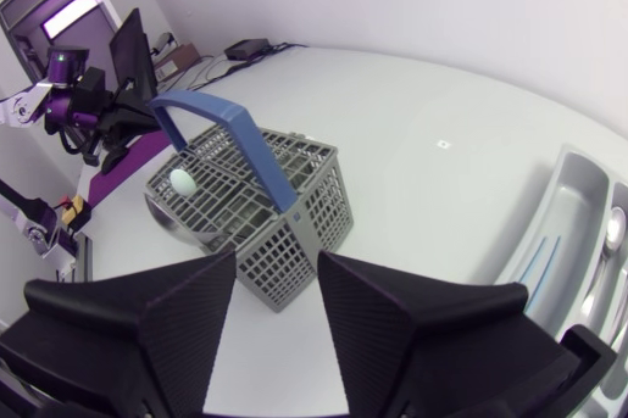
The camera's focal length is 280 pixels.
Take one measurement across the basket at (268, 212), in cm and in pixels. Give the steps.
True span ≈ 14.5 cm
Edge pixels: (190, 240), (281, 133)
Span in the image = √((281 - 190)² + (240 - 133)²) = 140 px
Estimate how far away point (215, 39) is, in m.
1.59
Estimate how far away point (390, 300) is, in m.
0.06
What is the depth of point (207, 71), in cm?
120.1
